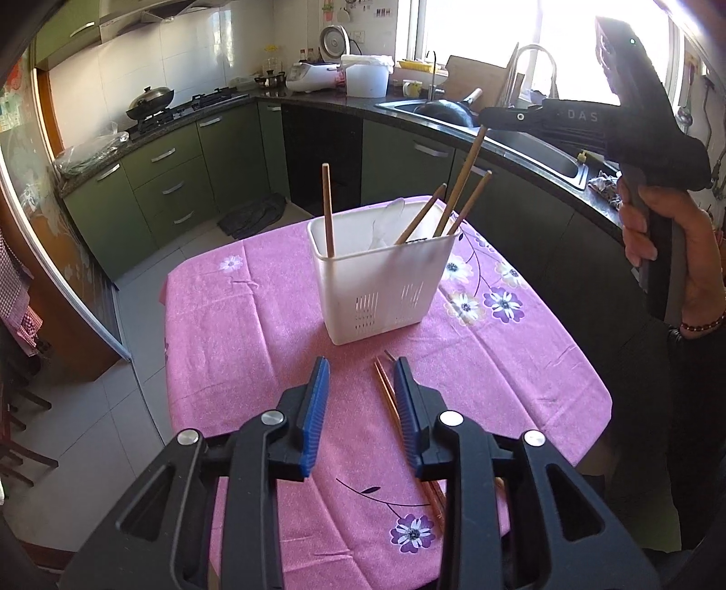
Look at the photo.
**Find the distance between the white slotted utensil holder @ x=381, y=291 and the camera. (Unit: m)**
0.290 m.

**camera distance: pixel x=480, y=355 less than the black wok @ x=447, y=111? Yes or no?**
Yes.

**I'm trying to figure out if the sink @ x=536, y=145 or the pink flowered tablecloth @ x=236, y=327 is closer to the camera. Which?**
the pink flowered tablecloth

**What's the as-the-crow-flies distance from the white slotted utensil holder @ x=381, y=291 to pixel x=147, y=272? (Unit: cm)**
About 177.4 cm.

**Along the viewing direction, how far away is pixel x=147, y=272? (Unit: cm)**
Close to 139.8 cm.

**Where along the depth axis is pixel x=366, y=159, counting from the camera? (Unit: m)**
About 1.038 m.

